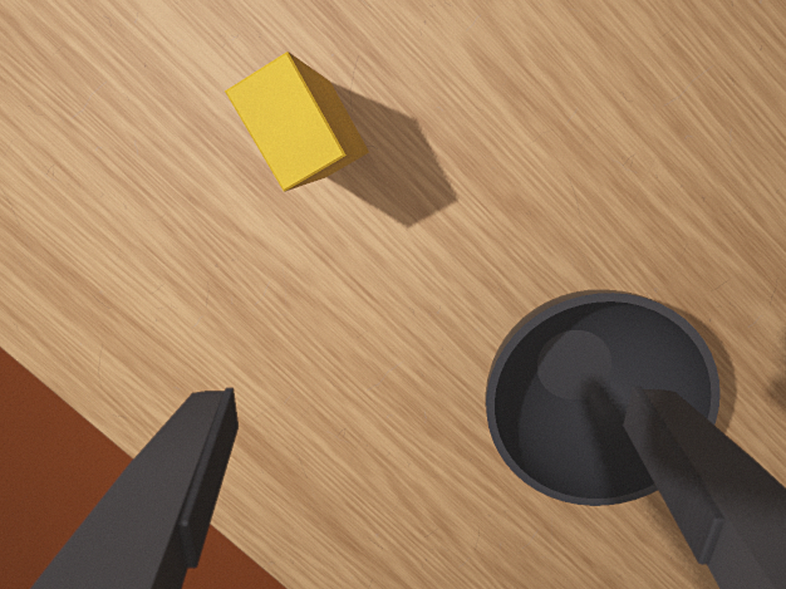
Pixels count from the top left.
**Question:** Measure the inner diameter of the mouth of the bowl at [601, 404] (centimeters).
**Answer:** 10.0 cm

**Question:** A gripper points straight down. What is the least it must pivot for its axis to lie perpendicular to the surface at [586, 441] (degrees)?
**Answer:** 54 deg

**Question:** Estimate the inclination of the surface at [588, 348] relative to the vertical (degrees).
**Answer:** 90 deg

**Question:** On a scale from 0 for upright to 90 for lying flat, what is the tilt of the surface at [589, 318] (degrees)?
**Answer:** 45 deg

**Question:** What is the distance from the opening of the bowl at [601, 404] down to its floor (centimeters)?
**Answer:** 5.3 cm

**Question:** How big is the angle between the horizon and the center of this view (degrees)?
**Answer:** 76 deg

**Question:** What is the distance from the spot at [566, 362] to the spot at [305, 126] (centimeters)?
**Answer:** 20.2 cm

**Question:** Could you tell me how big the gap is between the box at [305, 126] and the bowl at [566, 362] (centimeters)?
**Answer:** 10.7 cm

